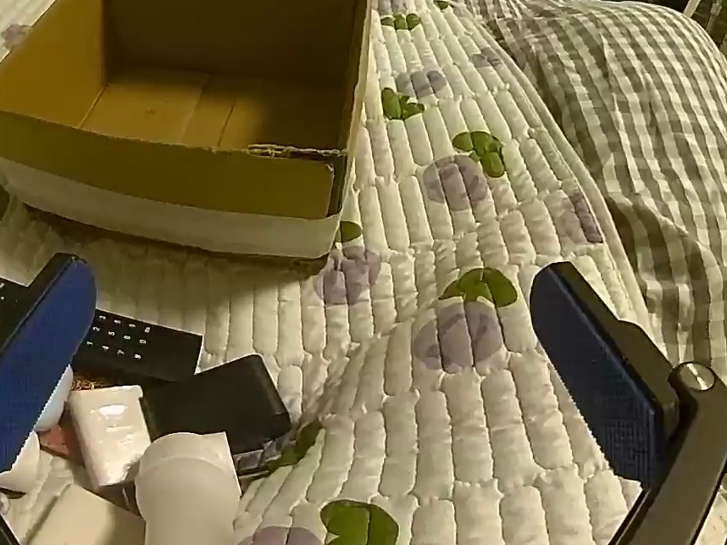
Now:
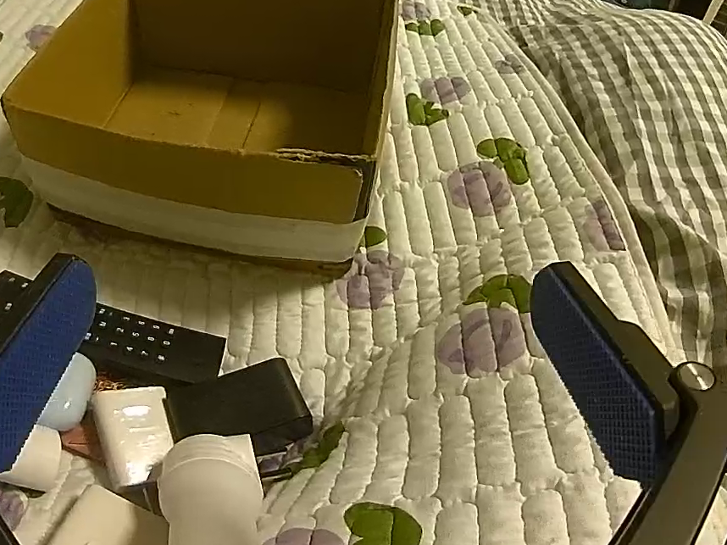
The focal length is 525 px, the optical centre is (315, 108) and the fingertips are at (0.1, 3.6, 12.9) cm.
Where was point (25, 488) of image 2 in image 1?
[6, 489]
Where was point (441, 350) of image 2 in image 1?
[418, 346]
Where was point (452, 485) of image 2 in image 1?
[429, 482]
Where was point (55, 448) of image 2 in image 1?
[34, 448]
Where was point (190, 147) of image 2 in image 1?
[164, 145]
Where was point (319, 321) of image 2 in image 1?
[295, 318]
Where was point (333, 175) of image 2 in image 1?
[306, 171]
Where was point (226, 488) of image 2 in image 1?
[203, 487]
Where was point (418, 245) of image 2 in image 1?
[394, 240]
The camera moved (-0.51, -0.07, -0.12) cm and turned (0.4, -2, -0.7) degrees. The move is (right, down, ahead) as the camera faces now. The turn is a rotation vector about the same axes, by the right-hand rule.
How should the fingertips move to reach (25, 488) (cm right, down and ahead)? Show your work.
Same point in image 1: (6, 489)
Lens distortion: too large to triangulate
Depth ≈ 17.3 cm
Right of the camera ≈ -13.9 cm
Down from the camera ≈ 18.3 cm
Offset = (right, down, depth) − fingertips = (-13.9, 18.3, 17.3) − (0.1, 3.6, 12.9) = (-14.0, 14.7, 4.4) cm
Between the fingers? no
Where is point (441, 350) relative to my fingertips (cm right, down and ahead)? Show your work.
Same point in image 1: (418, 346)
Lens distortion: too large to triangulate
Depth ≈ 23.2 cm
Right of the camera ≈ 6.2 cm
Down from the camera ≈ 11.8 cm
Offset = (right, down, depth) − fingertips = (6.2, 11.8, 23.2) − (0.1, 3.6, 12.9) = (6.1, 8.2, 10.3) cm
Between the fingers? no
